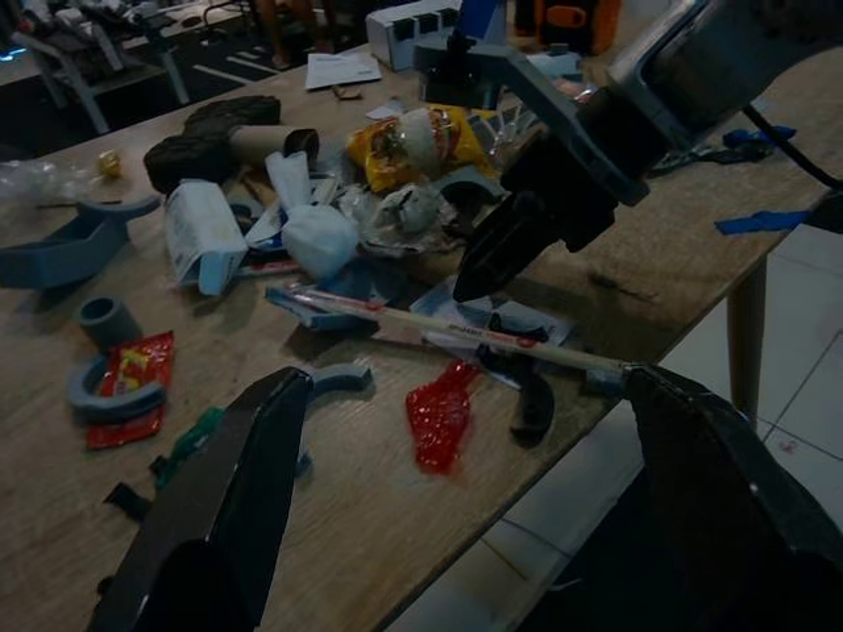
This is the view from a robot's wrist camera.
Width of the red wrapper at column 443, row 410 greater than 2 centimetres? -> yep
